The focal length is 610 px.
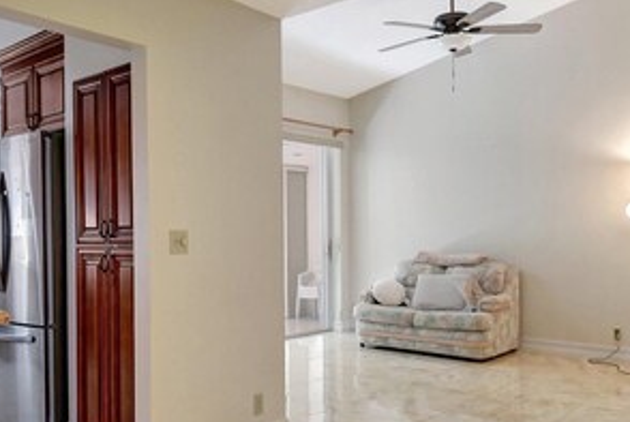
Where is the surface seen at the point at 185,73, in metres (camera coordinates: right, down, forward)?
(-0.67, -0.69, 3.10)

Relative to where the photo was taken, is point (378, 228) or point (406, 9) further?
point (378, 228)

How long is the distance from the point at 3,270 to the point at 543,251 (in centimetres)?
523

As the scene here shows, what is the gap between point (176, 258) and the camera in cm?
300

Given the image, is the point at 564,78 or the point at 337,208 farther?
the point at 337,208

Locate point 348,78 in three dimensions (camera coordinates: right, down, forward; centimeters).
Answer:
(36, -155, 746)

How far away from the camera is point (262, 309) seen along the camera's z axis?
346 centimetres

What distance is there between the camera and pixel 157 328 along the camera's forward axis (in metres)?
2.89

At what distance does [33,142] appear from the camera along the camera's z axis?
3.59 metres

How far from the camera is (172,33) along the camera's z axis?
9.98 ft

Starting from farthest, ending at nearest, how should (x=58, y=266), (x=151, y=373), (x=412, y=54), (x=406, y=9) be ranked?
(x=412, y=54), (x=406, y=9), (x=58, y=266), (x=151, y=373)

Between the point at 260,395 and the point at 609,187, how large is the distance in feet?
14.5

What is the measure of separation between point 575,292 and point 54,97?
5228 millimetres

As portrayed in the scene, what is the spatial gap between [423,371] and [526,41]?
366 centimetres

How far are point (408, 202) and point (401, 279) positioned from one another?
41.6 inches

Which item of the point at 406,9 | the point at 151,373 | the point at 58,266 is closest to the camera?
the point at 151,373

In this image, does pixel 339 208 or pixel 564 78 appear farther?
pixel 339 208

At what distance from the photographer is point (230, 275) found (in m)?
3.28

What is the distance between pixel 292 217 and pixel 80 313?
247 inches

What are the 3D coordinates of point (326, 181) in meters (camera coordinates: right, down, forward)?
(0.12, -0.38, 8.24)

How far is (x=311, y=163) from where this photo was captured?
31.6 feet

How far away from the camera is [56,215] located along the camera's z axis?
11.6ft

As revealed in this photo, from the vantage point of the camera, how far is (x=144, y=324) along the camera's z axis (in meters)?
2.88
